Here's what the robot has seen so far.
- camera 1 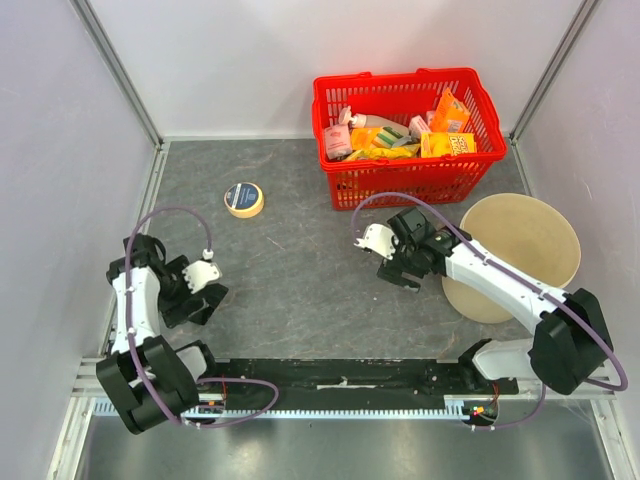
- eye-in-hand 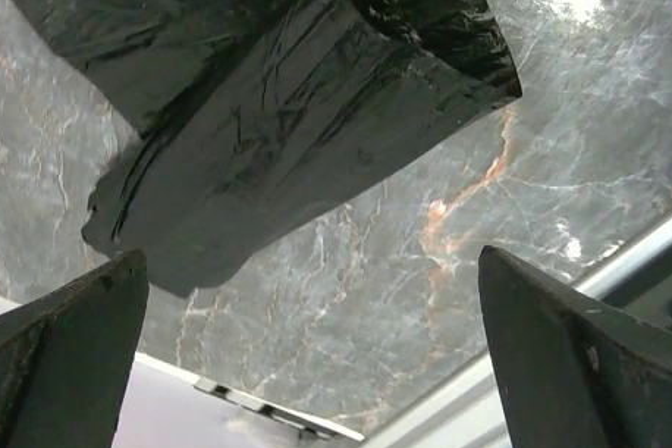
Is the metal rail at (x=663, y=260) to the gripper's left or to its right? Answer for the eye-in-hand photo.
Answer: right
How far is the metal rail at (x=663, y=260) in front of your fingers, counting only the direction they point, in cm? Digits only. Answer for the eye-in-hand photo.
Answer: 3.0
